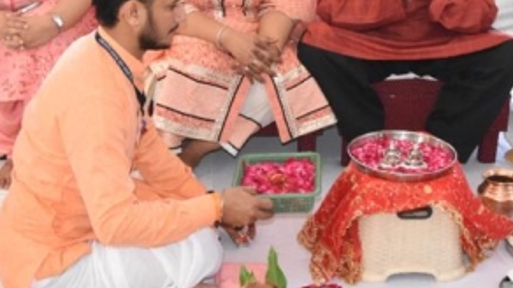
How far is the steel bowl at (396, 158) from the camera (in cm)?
335.4
